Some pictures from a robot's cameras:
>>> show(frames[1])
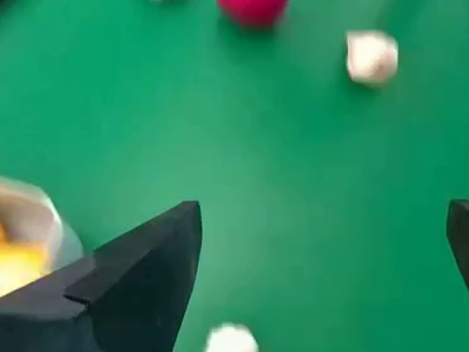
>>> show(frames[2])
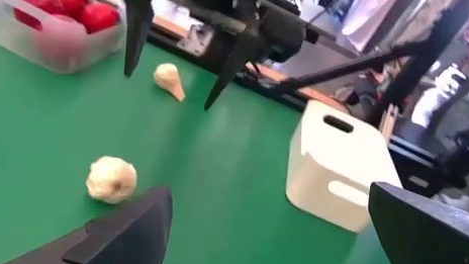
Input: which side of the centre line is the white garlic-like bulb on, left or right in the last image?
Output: left
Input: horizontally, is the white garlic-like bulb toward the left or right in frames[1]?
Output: right
